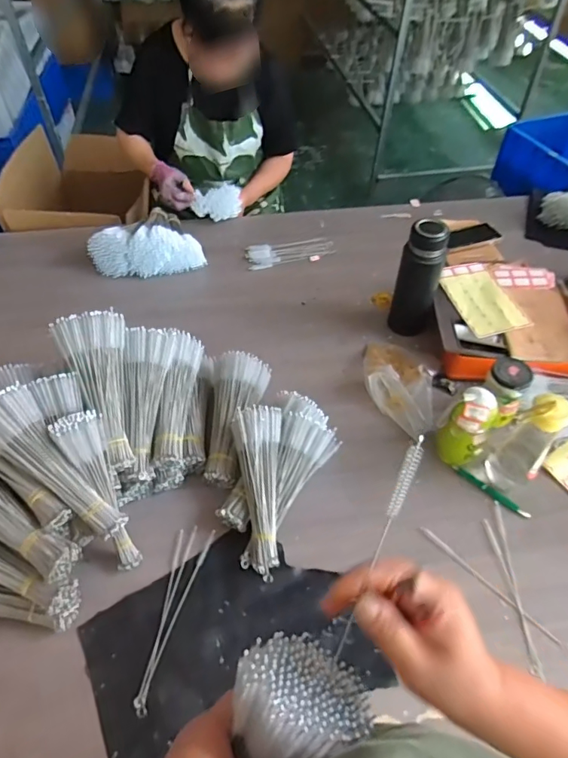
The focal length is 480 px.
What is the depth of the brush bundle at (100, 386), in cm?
70.5
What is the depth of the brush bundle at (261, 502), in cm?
73.2
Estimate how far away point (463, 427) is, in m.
0.726
